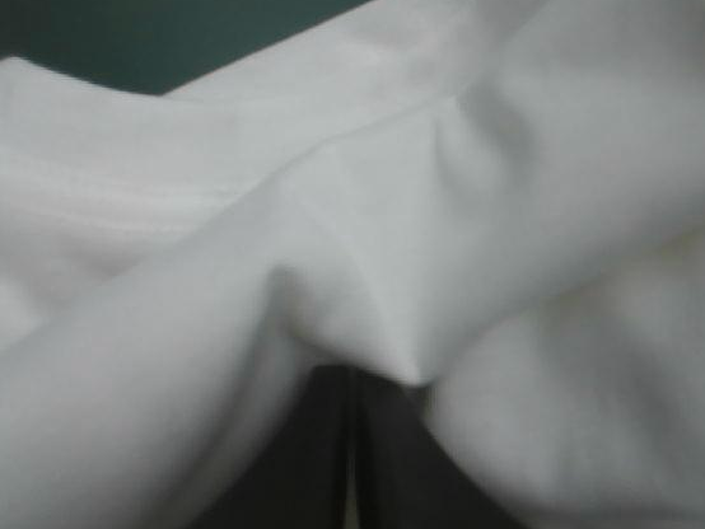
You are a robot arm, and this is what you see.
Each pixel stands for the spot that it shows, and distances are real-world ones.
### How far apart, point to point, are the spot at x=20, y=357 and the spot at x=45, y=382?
Around 0.3 inches

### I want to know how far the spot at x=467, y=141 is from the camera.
Around 5.1 inches

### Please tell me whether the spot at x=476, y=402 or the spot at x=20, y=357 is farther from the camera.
The spot at x=476, y=402

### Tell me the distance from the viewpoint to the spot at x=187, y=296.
Around 4.5 inches

